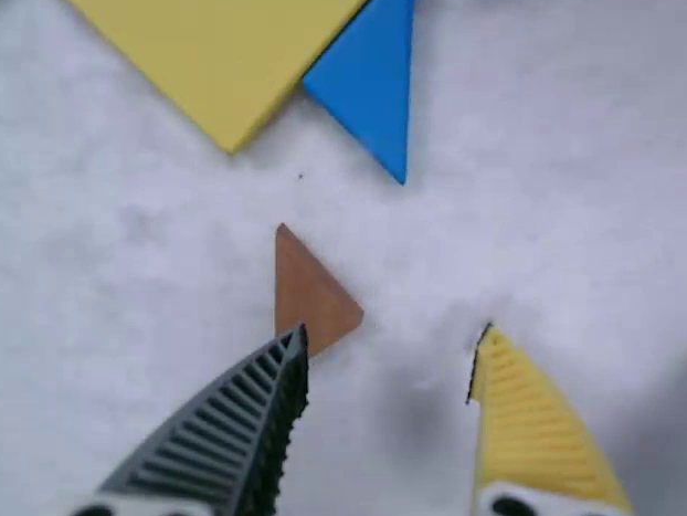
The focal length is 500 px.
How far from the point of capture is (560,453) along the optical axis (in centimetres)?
8.6

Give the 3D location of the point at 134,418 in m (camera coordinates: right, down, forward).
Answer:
(-0.076, 0.058, 0.180)

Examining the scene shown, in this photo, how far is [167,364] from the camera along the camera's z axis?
6.60 inches

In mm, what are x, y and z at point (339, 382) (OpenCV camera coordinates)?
(-1, 40, 159)

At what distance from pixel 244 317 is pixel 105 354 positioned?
55mm

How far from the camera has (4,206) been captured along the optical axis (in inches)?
6.02

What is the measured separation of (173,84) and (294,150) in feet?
0.11

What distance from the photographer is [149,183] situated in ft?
0.47

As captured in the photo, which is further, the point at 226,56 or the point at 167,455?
the point at 226,56

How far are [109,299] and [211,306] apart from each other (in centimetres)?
3.5

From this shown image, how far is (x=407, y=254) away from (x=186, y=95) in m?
0.07

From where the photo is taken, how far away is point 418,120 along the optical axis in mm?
123

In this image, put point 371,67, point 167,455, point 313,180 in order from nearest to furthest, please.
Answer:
point 167,455 < point 371,67 < point 313,180

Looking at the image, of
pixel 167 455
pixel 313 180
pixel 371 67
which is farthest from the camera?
pixel 313 180

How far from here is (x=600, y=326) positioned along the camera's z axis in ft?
0.45

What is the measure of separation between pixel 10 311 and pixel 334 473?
0.12 metres

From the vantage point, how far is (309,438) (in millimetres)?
170

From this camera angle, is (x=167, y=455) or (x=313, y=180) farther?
(x=313, y=180)

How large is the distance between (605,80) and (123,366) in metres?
0.17

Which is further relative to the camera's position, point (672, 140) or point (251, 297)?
point (251, 297)

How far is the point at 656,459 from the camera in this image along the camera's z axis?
0.492 ft

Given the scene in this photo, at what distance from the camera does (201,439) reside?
8.8 cm

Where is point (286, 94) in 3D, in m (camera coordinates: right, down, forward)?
(-0.013, -0.039, 0.118)
